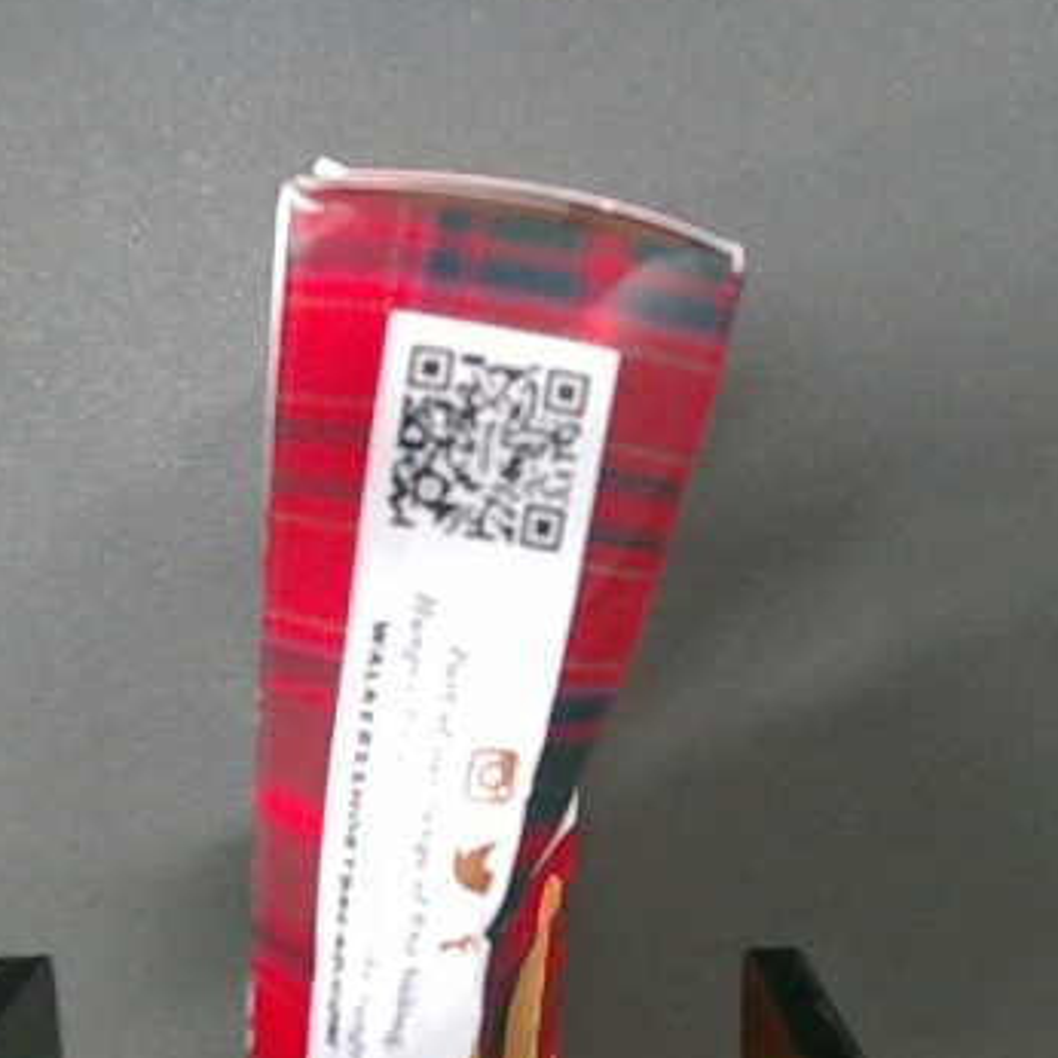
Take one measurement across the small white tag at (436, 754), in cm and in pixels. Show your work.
Physical span ≈ 1.8 cm
Edge pixels: (335, 737), (534, 771)
Span in the image = √((534 − 335)² + (771 − 737)²) = 202 px
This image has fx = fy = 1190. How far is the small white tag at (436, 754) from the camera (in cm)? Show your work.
Distance from the camera = focal length × physical span / span in the image = 1190 × 1.8 / 202 = 10.6 cm
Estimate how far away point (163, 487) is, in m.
0.202
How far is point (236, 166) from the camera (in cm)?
19.3
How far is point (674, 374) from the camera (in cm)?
10.2
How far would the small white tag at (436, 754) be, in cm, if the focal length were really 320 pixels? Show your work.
Distance from the camera = focal length × physical span / span in the image = 320 × 1.8 / 202 = 2.9 cm
